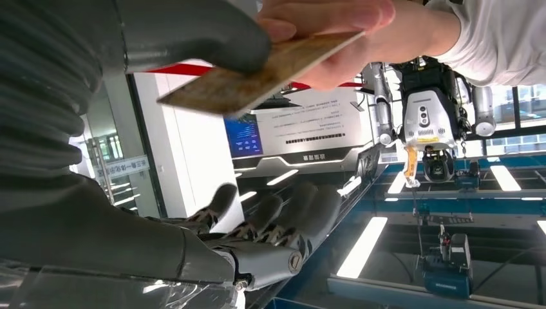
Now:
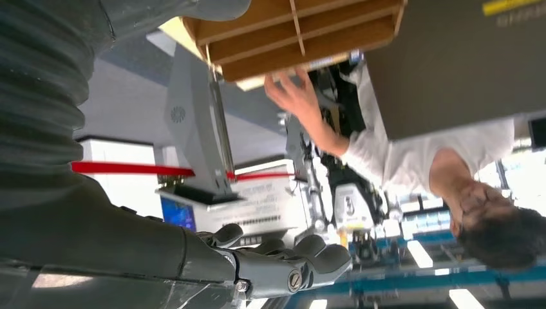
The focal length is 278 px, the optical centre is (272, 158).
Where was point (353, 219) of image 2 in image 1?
[427, 132]
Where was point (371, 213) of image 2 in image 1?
[452, 125]
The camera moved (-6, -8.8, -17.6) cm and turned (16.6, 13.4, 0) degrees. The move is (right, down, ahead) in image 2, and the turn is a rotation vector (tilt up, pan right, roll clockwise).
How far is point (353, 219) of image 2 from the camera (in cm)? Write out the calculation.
Same point in image 1: (427, 132)
Lens distortion: small
Corrected for the turn = (427, 132) rotated by (-16.6, -13.4, 0) degrees = (352, 212)
Parallax in y = 212 - 219 = -7 px, too small to triangulate
Estimated depth ≈ 219.2 cm
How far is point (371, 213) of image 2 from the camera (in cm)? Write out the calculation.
Same point in image 1: (452, 125)
Lens distortion: small
Corrected for the turn = (452, 125) rotated by (-16.6, -13.4, 0) degrees = (371, 206)
Parallax in y = 206 - 213 = -7 px, too small to triangulate
Estimated depth ≈ 213.5 cm
